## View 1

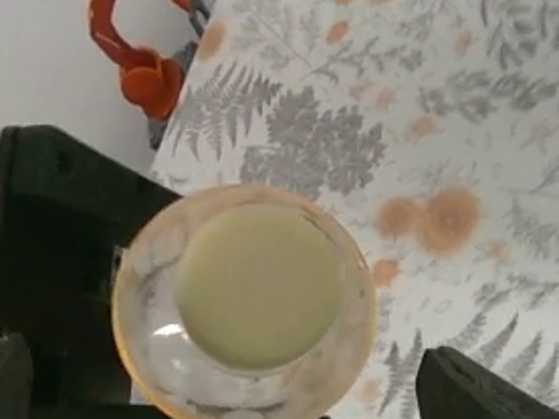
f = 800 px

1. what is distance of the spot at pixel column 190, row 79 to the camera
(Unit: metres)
0.797 metres.
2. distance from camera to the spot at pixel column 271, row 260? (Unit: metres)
0.140 metres.
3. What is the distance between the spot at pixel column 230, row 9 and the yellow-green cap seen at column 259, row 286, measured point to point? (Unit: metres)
0.682 metres.
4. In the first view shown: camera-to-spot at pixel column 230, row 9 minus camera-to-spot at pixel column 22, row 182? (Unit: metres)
0.563 metres.
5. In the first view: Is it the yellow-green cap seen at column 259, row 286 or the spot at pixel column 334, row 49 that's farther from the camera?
The spot at pixel column 334, row 49.
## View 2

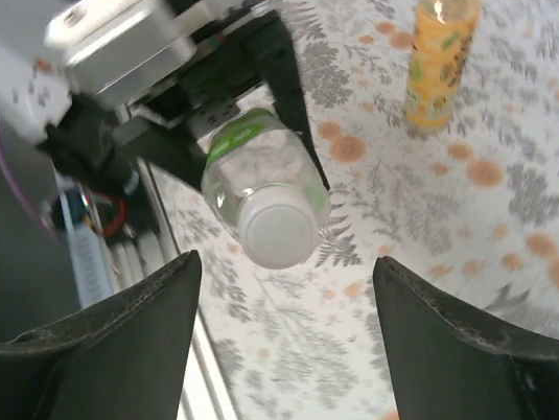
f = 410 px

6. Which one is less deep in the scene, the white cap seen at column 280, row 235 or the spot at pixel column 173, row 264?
The spot at pixel column 173, row 264.
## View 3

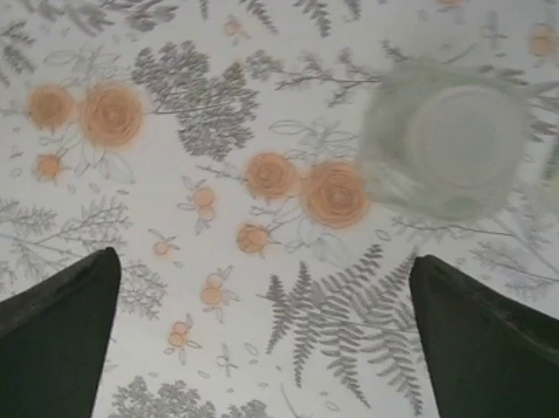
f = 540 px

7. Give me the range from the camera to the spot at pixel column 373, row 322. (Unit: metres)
0.323 metres.
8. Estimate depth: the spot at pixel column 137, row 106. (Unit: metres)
0.329 metres.
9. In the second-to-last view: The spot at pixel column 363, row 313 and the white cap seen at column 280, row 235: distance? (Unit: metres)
0.308 metres.
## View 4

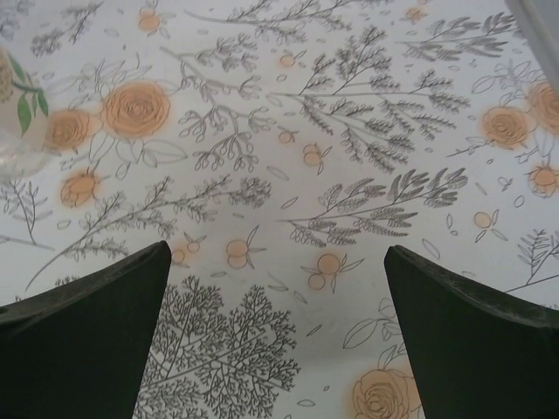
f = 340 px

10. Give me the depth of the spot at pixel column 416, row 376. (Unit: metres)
0.117 metres.
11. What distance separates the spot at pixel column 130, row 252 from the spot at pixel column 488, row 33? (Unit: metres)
0.266 metres.
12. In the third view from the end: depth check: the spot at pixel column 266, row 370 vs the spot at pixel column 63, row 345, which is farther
The spot at pixel column 266, row 370.
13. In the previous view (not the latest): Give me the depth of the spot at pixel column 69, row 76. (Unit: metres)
0.333 metres.
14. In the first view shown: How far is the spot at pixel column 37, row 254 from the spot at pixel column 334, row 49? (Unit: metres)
0.456 metres.
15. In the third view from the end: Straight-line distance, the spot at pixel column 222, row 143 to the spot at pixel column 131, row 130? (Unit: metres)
0.050 metres.
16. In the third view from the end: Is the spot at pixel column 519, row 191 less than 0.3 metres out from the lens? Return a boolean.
False
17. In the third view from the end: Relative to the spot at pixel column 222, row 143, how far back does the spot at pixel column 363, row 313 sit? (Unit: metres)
0.208 metres.
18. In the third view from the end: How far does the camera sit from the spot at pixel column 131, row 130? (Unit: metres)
0.207 metres.
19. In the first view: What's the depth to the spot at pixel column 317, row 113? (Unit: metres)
0.644 metres.
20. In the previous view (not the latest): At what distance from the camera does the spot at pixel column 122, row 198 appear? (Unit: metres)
0.336 metres.
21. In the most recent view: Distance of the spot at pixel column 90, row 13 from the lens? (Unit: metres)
0.223 metres.
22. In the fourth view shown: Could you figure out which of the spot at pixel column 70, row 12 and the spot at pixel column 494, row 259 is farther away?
The spot at pixel column 70, row 12.
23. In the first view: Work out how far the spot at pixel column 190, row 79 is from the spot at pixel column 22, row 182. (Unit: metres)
0.586 metres.
